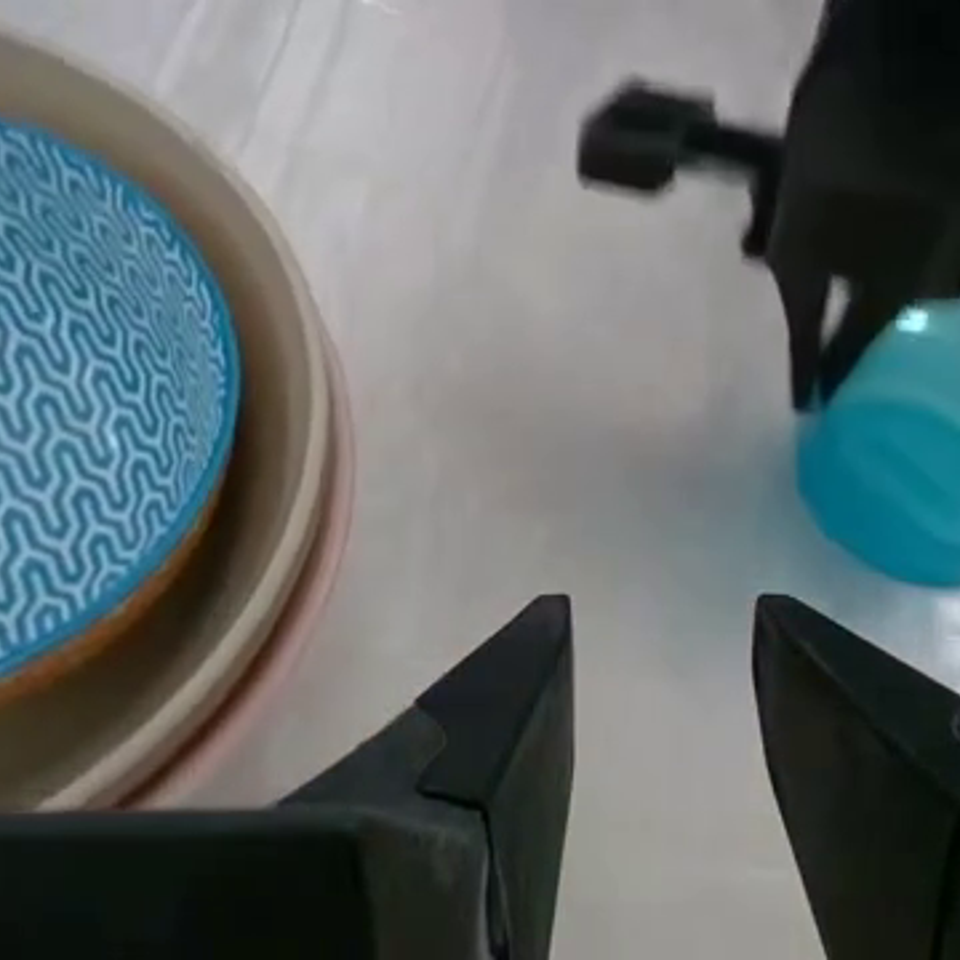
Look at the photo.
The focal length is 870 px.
Compute the distance along the gripper's forward axis from the finger tips to the blue bowl located at column 958, row 457. In millimeters, please.
193
Lateral offset, tool tip to the blue bowl located at column 958, row 457? In millimeters, please.
right: 121
